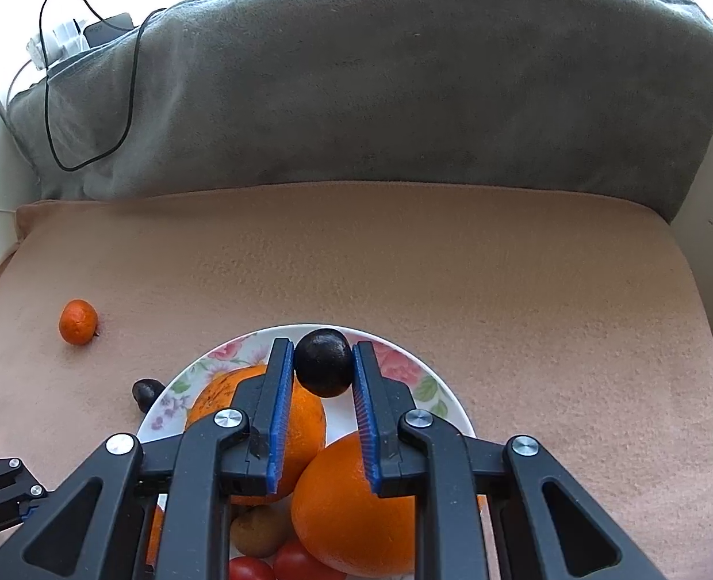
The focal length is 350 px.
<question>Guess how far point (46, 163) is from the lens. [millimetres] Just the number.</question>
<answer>342</answer>
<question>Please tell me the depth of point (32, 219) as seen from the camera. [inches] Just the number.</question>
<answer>14.4</answer>
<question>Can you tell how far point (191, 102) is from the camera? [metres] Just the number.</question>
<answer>0.231</answer>
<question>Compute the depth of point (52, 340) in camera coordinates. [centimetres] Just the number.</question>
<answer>25.1</answer>
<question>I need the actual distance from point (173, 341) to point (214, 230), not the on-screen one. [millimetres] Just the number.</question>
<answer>114</answer>
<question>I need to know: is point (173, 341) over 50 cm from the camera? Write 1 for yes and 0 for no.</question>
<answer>0</answer>
